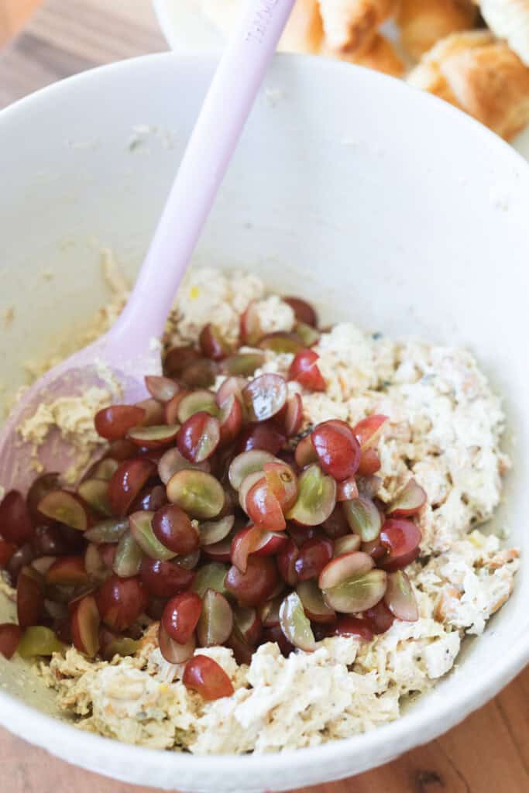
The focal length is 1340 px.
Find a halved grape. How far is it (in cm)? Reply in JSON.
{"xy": [357, 592], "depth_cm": 46.4}
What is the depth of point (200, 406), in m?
0.51
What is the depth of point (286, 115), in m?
0.53
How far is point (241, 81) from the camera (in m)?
0.50
